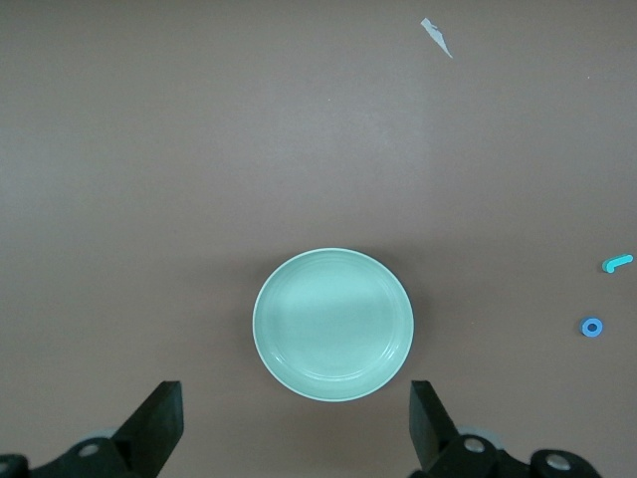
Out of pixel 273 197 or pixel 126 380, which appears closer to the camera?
pixel 273 197

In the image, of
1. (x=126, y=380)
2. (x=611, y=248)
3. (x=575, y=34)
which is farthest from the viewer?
(x=126, y=380)

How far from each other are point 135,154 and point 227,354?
281 mm

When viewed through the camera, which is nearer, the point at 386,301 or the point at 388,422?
the point at 386,301

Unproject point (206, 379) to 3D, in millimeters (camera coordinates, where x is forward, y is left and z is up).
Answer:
(517, 155, -184)

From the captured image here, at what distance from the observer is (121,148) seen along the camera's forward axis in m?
0.479

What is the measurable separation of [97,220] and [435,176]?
431 millimetres

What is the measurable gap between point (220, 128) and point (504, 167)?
0.348 m

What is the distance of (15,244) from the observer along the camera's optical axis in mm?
502

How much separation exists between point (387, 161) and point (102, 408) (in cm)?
50.8

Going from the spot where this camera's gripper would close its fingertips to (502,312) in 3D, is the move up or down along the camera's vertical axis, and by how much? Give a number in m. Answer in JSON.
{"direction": "down", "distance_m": 0.025}

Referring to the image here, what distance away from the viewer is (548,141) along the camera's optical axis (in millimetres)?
457

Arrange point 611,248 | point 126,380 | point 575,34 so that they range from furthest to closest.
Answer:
point 126,380 → point 611,248 → point 575,34

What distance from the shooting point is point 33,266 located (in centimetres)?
50.5

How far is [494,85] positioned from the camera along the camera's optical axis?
1.481 feet

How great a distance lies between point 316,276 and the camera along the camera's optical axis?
1.592ft

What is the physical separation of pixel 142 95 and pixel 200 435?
45.4 cm

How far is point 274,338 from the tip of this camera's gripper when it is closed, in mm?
337

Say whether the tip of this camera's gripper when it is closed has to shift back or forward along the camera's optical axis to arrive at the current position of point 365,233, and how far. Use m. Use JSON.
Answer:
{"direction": "forward", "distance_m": 0.317}

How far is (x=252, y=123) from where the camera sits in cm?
46.9

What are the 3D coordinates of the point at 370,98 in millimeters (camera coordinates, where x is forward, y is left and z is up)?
(459, -59, 173)

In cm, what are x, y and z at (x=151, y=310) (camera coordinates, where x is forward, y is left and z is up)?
(50.7, 22.4, -8.8)

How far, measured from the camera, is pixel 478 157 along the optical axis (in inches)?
18.25

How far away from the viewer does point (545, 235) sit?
47.3 centimetres

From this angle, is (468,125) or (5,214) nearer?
(468,125)

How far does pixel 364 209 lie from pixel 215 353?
0.892 ft

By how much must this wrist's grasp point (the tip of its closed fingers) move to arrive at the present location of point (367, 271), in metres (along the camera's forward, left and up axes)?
(0.312, -0.067, 0.028)
